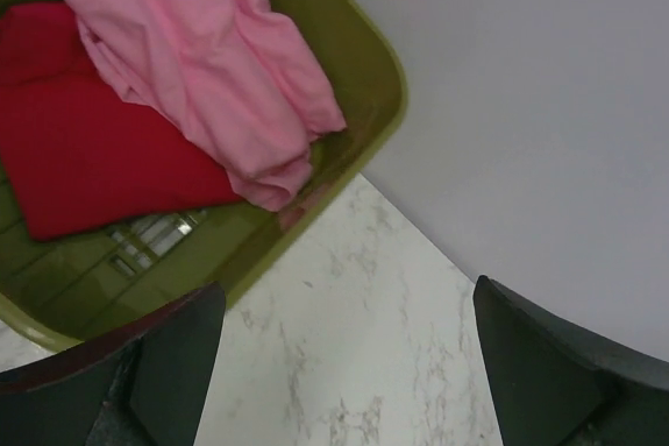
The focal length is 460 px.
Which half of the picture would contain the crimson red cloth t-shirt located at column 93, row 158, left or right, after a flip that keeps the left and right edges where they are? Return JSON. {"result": "left"}
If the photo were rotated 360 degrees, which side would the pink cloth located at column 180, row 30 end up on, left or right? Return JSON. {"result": "left"}
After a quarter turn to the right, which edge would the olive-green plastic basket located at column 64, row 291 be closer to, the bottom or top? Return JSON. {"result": "top"}
